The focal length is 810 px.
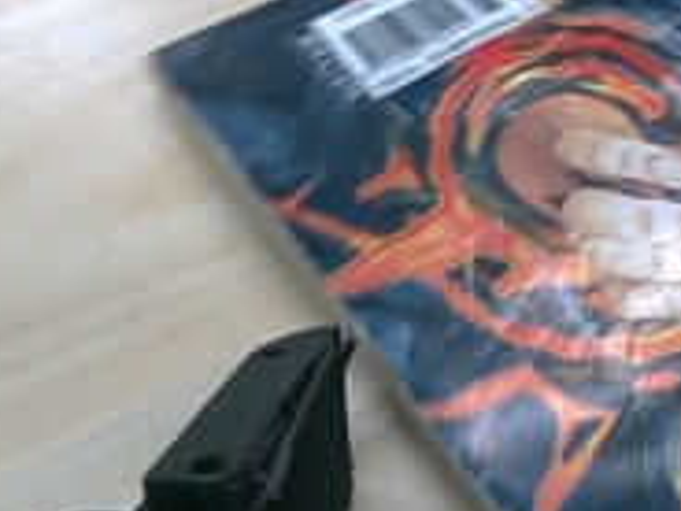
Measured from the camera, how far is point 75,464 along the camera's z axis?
0.377ft

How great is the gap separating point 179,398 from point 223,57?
6.2 cm

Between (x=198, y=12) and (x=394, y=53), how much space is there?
4.2cm

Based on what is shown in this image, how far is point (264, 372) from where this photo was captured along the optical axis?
8.5cm

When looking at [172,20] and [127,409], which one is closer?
[127,409]

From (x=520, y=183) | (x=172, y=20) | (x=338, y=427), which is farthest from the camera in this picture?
(x=172, y=20)

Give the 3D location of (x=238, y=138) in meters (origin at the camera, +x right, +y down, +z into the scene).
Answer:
(-0.015, -0.019, 0.138)

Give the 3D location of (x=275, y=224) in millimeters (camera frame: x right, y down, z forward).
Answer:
(-9, -5, 129)

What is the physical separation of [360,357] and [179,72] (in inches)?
2.43

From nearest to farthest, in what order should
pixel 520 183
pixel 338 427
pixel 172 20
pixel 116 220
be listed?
pixel 338 427, pixel 520 183, pixel 116 220, pixel 172 20

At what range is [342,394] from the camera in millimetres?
92

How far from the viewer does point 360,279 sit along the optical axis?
12.1 cm

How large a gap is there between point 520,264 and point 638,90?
39mm

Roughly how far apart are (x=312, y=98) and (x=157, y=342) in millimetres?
44

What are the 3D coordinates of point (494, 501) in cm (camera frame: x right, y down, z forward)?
(2.0, 3.2, 10.1)

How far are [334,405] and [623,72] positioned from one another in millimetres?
77

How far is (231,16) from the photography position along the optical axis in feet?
0.515

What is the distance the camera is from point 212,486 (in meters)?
0.065

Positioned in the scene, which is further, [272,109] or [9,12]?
[9,12]

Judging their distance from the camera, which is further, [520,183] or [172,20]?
[172,20]

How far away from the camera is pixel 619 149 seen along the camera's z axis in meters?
0.116

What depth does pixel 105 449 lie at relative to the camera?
11.5cm

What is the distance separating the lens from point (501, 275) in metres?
0.111
